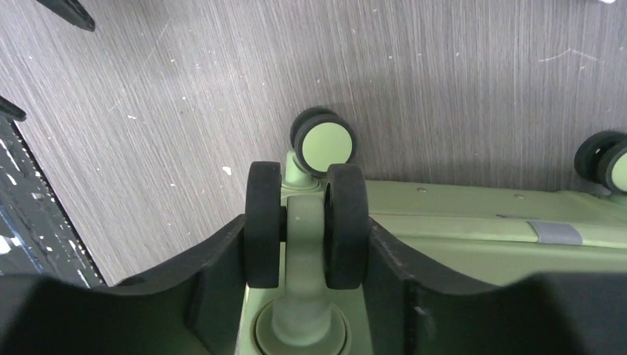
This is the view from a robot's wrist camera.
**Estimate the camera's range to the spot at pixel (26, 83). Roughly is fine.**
30 cm

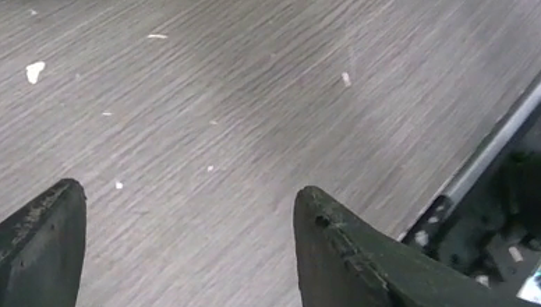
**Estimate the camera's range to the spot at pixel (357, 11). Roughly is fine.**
38 cm

